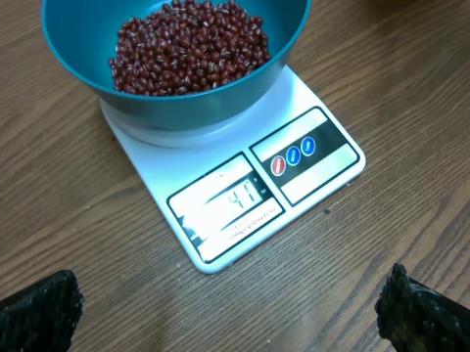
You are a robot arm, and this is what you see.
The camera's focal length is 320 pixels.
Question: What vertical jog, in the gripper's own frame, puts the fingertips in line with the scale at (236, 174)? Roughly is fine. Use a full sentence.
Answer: The gripper's vertical error to the scale at (236, 174), expressed in its own frame, is 3 centimeters down.

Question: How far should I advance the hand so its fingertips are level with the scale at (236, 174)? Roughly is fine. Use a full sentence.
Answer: Along the gripper's pointing direction, the scale at (236, 174) lies ahead of the fingertips by 14 centimeters.

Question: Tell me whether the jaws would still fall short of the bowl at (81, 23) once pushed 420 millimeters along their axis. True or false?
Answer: False.

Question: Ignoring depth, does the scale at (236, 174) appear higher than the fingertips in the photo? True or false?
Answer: True.

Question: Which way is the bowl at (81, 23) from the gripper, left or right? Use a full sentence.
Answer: With respect to the fingers, the bowl at (81, 23) is located on the left.

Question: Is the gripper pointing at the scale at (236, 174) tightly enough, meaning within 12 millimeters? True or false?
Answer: False.

